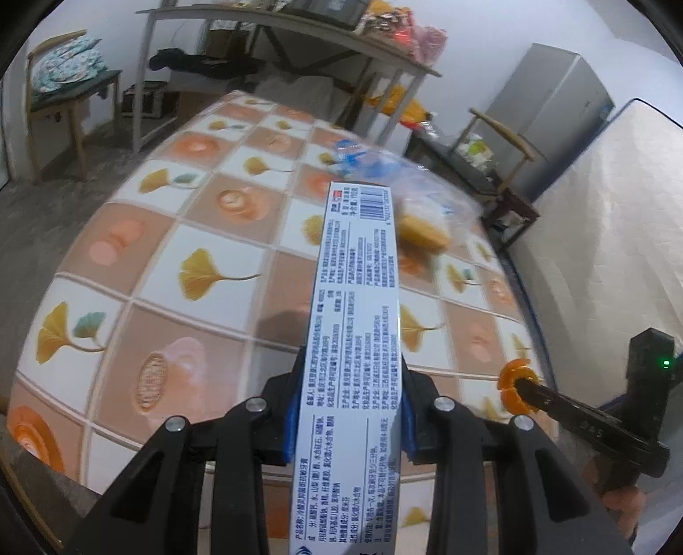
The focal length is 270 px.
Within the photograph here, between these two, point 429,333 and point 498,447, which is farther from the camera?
point 429,333

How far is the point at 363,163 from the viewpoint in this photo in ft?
1.277

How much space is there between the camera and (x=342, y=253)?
116 mm

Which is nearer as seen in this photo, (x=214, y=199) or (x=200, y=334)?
(x=200, y=334)

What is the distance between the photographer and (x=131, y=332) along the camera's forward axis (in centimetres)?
14.6

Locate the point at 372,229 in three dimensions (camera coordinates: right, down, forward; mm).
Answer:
(14, -23, 126)

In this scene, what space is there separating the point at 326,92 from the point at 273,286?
1.403m

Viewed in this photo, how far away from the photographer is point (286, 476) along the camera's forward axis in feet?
0.451

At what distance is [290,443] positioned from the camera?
6.5cm

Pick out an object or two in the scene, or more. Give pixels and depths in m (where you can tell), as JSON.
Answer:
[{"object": "grey fridge", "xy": [559, 99]}, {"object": "mattress", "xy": [608, 212]}, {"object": "tiled-pattern table", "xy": [169, 258], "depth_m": 0.197}, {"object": "long desk", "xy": [316, 27]}, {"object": "long white-and-blue toothpaste box", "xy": [359, 274], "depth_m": 0.111}]

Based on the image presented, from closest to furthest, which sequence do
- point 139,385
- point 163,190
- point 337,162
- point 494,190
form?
point 139,385, point 163,190, point 337,162, point 494,190

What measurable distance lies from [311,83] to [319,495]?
1.558m

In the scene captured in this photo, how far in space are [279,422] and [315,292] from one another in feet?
0.168

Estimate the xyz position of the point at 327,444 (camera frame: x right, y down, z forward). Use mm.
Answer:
(-4, 51, 72)

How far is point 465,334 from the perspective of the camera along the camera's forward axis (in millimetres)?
289

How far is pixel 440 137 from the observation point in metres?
1.729

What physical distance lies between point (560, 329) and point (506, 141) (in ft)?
4.323

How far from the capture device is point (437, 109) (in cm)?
182.6
